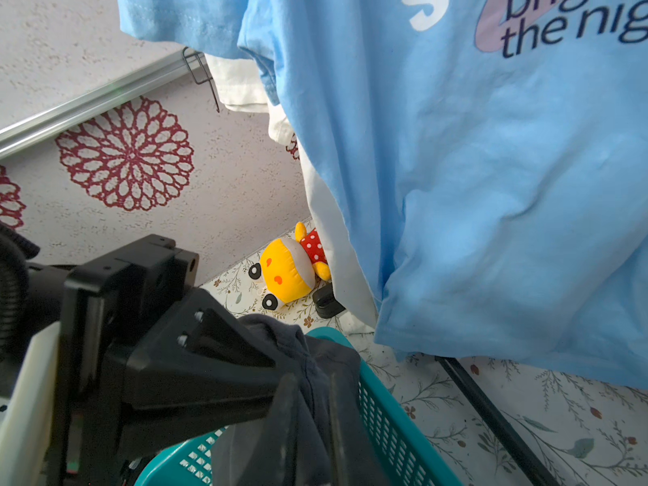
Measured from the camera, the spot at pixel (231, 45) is 21.0 cm away.
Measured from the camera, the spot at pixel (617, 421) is 29.1 cm away.
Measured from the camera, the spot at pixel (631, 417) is 29.0 cm away.
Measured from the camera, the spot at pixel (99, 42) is 39.2 cm away.
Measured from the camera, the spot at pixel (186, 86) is 47.1 cm away.
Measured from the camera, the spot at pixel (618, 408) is 29.6 cm away.
